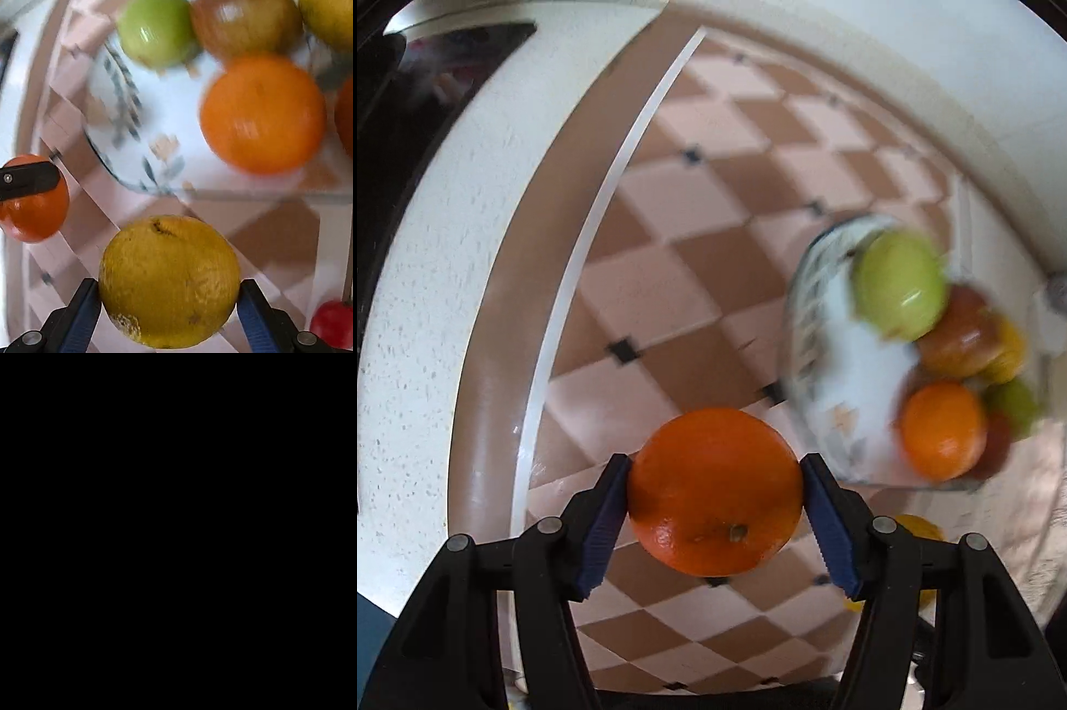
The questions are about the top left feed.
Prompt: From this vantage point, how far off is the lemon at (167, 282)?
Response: I'd estimate 8.3 cm.

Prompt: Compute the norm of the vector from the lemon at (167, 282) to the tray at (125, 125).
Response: Around 13.9 cm, point to point.

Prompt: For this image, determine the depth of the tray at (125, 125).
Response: It's about 18.9 cm away.

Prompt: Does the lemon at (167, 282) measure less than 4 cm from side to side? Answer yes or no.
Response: no

